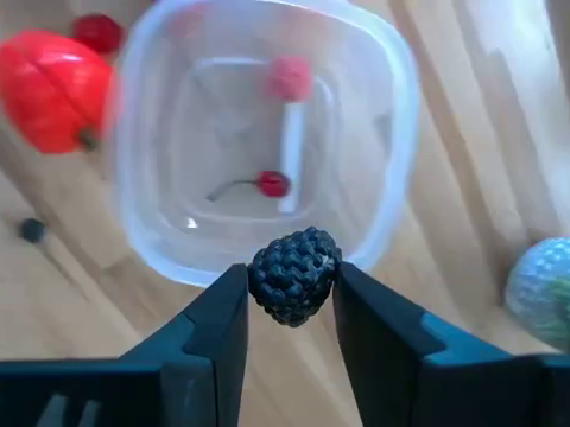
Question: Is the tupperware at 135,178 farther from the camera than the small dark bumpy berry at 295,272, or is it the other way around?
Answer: the tupperware

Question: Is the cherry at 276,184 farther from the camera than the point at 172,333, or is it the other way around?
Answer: the cherry at 276,184

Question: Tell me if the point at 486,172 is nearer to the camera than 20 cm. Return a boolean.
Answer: false

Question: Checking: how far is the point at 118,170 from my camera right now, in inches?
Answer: 9.3 in

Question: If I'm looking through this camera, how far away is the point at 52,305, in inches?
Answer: 9.6 in

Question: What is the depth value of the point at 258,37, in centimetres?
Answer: 24.3 cm

